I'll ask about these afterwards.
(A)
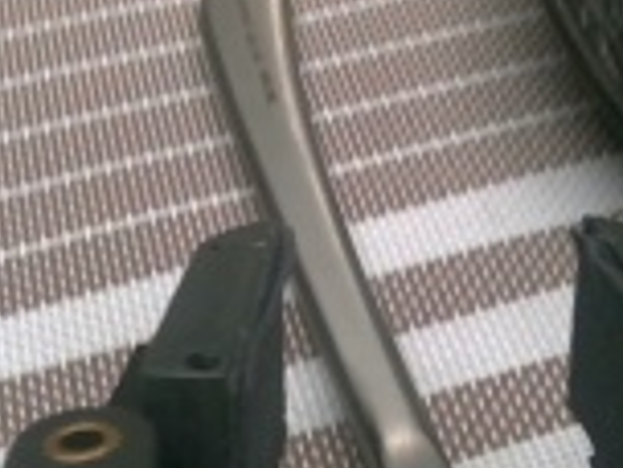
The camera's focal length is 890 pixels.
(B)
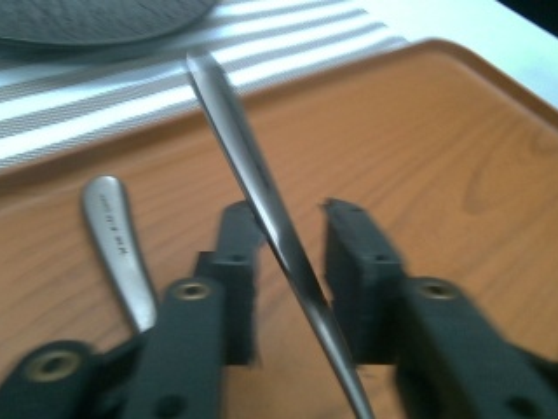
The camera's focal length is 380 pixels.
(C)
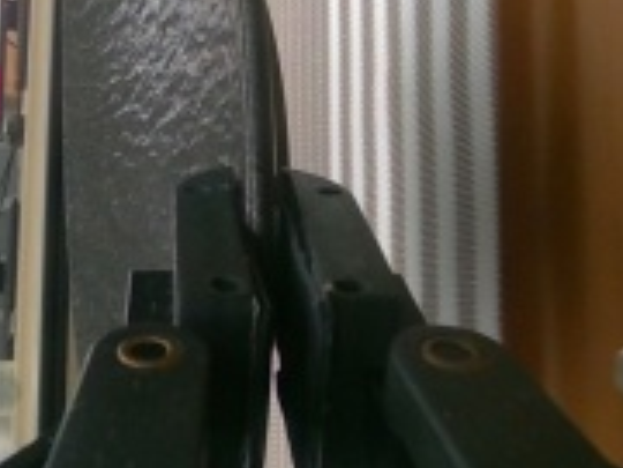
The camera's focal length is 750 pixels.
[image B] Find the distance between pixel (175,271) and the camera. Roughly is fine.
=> ~0.14 meters.
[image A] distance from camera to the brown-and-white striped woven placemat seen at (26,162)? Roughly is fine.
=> ~0.16 meters.
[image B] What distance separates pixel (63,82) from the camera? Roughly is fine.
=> ~0.18 meters.
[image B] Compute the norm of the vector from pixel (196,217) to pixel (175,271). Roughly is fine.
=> ~0.03 meters.
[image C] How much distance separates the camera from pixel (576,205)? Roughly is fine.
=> ~0.22 meters.
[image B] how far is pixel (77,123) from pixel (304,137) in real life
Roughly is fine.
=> ~0.12 meters.
